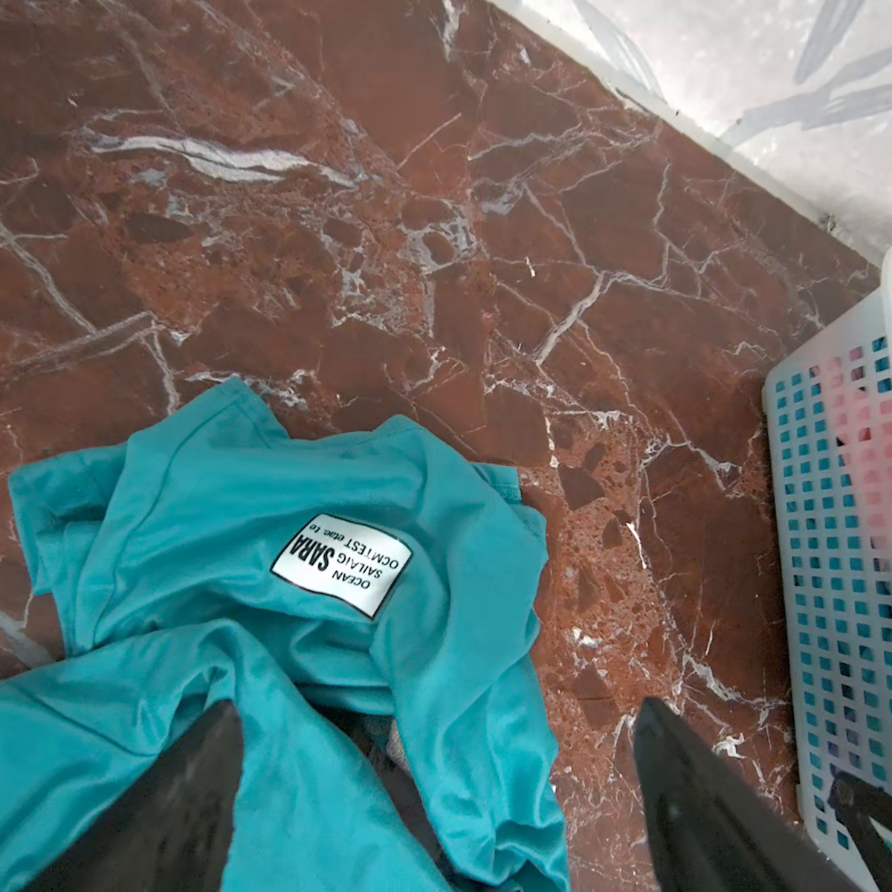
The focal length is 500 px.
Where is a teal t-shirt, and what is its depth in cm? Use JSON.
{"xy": [268, 571], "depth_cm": 20.1}
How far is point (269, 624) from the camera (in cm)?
20.4
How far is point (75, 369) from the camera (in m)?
0.222
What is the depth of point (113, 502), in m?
0.193
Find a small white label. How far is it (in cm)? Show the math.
Location: (337, 559)
Endpoints: (292, 538), (394, 582)
Apparent size = sqrt((394 - 292)^2 + (582 - 538)^2) = 111 px
True size ≈ 4.5 cm
Depth = focal length * true size / apparent size = 500 * 4.5 / 111 = 20.3 cm
